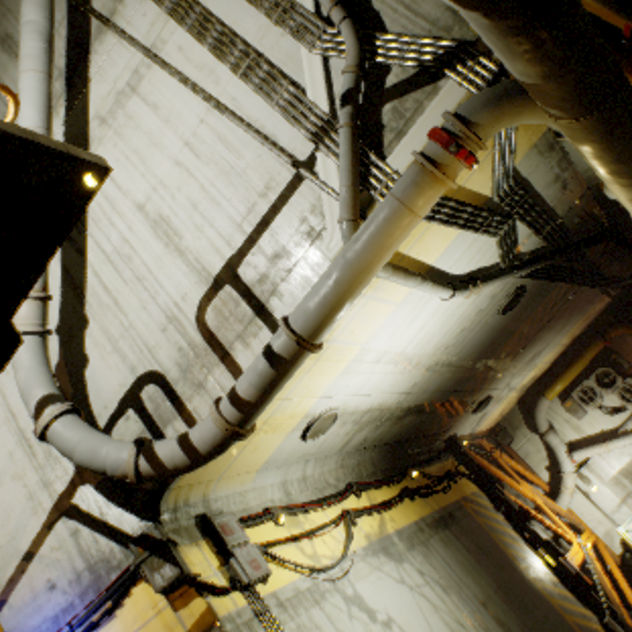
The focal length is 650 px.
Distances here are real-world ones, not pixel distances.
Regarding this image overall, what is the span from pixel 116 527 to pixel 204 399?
227 cm

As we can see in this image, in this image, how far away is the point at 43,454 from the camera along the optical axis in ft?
33.2

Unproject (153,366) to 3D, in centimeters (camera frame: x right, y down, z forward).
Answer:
(-240, 71, 969)

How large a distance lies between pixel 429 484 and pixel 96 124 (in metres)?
11.6

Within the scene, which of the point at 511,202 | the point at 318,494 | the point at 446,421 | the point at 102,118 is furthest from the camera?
the point at 446,421

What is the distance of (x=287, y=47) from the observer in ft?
29.3

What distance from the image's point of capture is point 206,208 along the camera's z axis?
31.0 ft

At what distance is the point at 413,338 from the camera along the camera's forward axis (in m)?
12.0

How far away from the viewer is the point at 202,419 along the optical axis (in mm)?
9148

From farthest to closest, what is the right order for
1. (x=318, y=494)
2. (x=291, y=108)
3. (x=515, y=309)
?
(x=515, y=309) > (x=318, y=494) > (x=291, y=108)

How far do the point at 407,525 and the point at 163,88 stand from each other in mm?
10146

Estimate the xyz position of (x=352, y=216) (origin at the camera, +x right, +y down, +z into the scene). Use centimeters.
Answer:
(44, -123, 780)

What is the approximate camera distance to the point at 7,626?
8998 millimetres

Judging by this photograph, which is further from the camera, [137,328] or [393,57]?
[137,328]

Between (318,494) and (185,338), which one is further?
(318,494)

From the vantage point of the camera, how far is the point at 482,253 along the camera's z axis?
36.8 ft

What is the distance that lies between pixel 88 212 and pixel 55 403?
332 cm

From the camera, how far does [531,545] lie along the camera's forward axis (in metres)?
18.0

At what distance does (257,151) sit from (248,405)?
140 inches

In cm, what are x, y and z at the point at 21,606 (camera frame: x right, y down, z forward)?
(-397, 386, 911)

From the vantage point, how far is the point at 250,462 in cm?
1096

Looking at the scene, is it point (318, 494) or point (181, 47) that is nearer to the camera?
point (181, 47)

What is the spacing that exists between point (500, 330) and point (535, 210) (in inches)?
200
